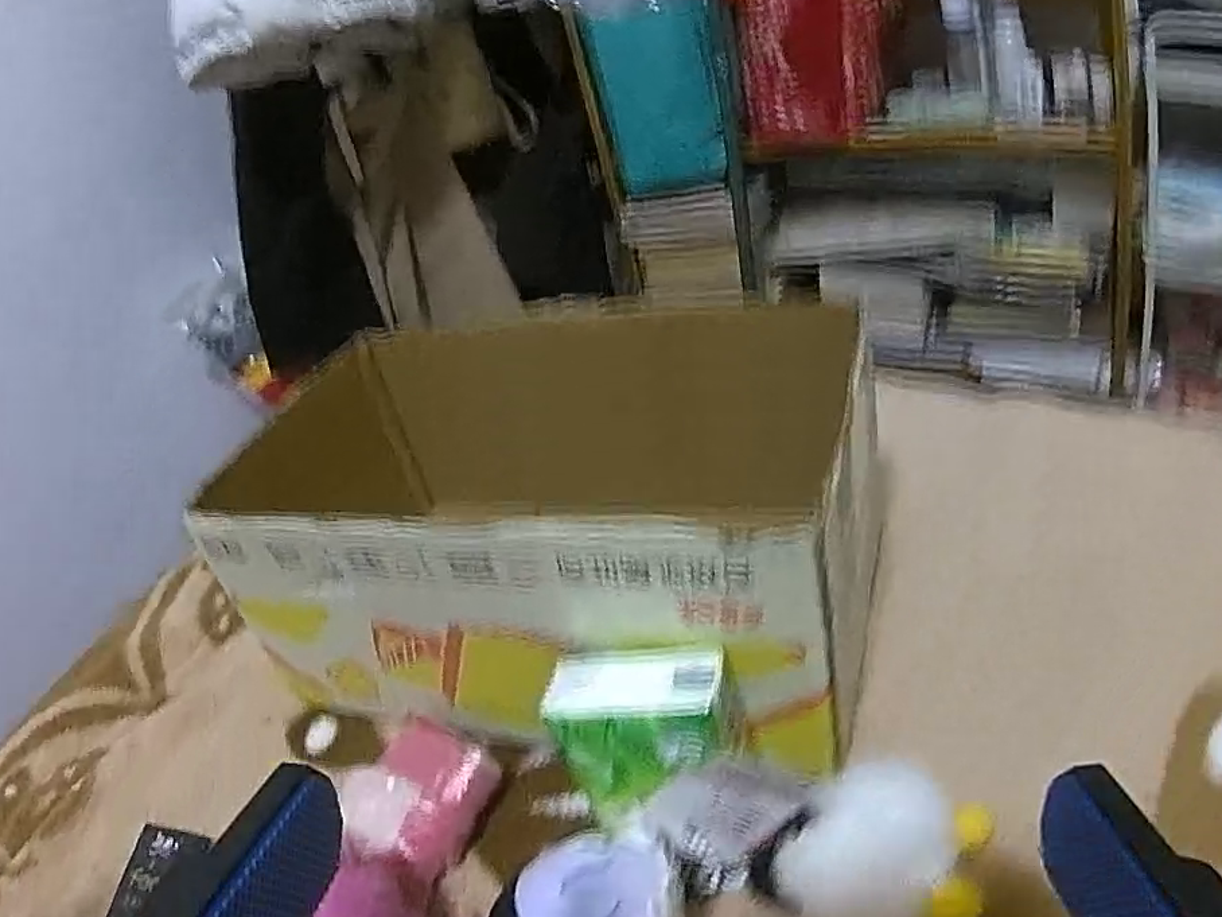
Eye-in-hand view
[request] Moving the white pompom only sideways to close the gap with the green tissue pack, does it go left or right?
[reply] left
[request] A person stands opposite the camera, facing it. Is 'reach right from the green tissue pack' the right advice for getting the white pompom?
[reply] no
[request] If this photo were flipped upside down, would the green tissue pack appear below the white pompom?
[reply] yes
